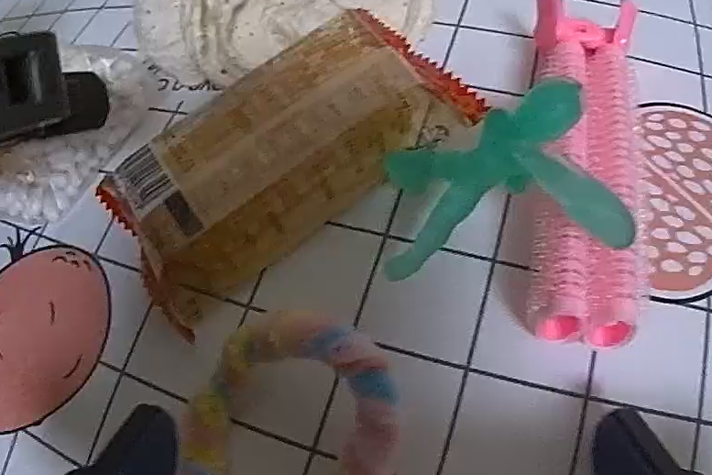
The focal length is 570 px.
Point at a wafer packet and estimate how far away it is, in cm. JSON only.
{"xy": [290, 146], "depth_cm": 13.4}
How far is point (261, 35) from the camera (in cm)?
16.7
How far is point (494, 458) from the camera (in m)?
0.12
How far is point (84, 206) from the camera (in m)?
0.17
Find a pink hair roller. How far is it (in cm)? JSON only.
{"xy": [586, 291], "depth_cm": 11.2}
